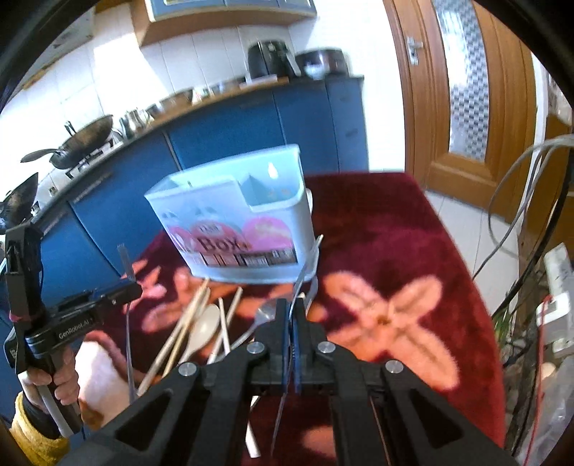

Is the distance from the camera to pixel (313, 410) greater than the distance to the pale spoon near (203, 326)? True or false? false
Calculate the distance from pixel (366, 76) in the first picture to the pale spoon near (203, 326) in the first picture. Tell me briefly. roughly 1597mm
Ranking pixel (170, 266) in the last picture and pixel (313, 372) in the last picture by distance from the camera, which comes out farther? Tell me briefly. Pixel (170, 266) in the last picture, by depth.
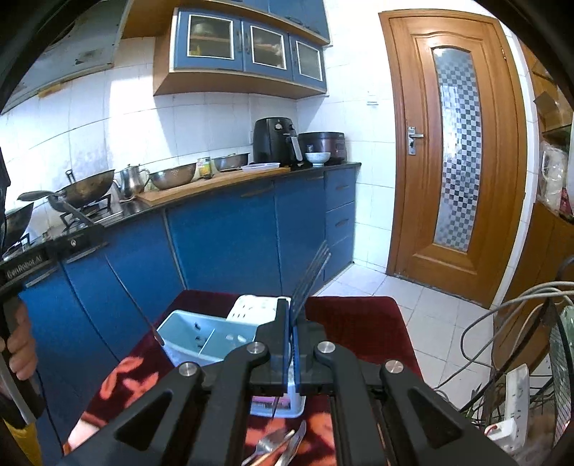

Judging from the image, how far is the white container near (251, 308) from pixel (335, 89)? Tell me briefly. The distance is about 1585mm.
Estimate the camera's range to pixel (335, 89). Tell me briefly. 1249mm from the camera.
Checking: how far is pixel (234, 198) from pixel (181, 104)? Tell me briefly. It's about 744mm.
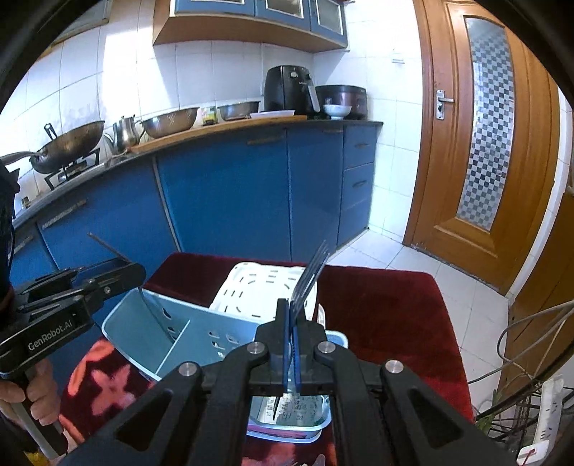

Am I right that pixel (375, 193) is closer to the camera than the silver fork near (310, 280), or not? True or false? false
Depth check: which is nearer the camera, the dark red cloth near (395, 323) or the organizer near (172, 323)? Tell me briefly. Looks like the organizer.
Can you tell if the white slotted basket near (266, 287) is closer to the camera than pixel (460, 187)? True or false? true
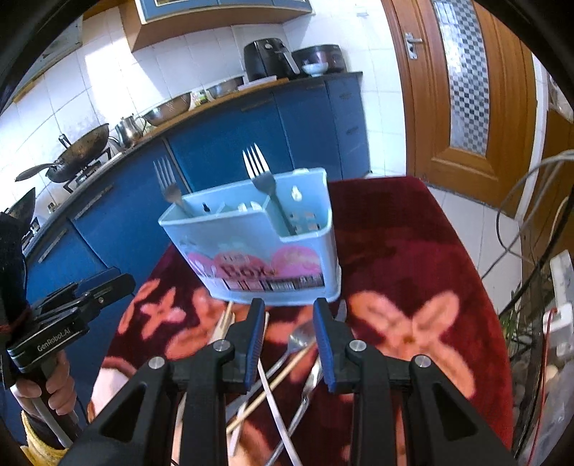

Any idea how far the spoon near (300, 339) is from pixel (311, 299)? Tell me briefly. It's about 60mm.
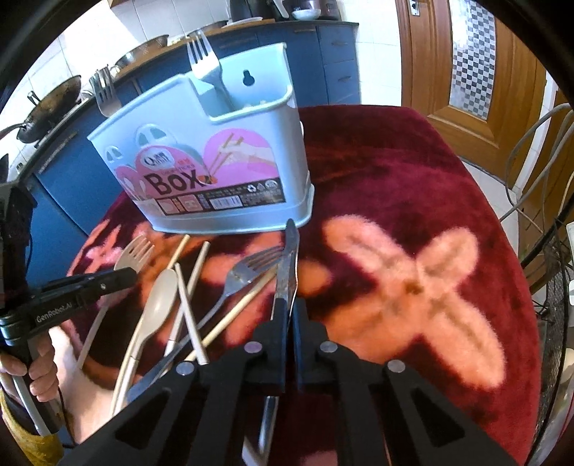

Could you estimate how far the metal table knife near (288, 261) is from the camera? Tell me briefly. The metal table knife near (288, 261) sits about 146mm away.
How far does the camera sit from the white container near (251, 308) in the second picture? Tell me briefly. 374mm, roughly.
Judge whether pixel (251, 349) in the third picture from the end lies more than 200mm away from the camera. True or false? false
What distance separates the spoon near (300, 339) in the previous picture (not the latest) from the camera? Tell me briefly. Somewhere near 217mm.
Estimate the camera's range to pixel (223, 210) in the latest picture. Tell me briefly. Roughly 181mm from the viewpoint.
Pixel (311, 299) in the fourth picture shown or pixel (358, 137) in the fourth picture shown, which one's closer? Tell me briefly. Pixel (311, 299) in the fourth picture shown is nearer.
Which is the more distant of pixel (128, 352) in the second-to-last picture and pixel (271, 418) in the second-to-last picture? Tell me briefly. Pixel (128, 352) in the second-to-last picture.
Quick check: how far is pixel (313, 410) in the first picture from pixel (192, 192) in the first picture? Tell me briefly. That's roughly 232mm.
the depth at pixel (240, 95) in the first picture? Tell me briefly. 663mm or so.
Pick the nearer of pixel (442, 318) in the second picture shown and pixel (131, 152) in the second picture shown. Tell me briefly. Pixel (131, 152) in the second picture shown is in front.
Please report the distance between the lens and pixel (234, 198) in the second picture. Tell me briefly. Estimated at 795mm.
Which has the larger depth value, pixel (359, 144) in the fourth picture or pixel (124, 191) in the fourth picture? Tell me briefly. Pixel (359, 144) in the fourth picture, I'd say.
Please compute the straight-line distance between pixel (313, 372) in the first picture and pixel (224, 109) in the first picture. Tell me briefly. Around 836mm, point to point.
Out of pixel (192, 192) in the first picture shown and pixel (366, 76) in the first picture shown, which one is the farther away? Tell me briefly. My answer is pixel (366, 76) in the first picture shown.
